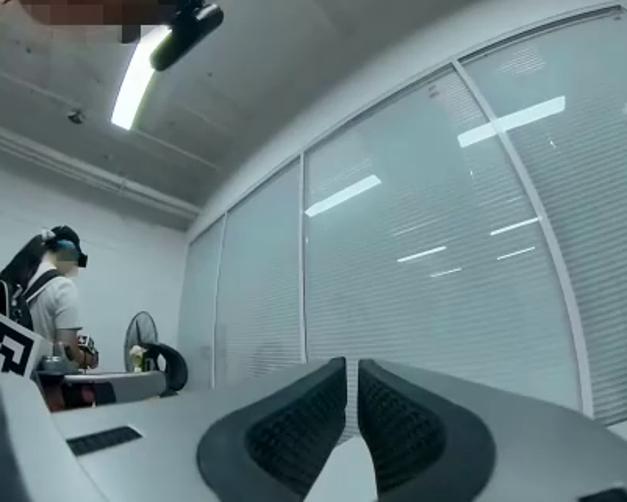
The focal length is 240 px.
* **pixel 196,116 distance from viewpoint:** 2.8m
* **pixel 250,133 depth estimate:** 2.7m
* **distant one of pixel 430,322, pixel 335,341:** Pixel 335,341
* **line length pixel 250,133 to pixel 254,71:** 0.7m
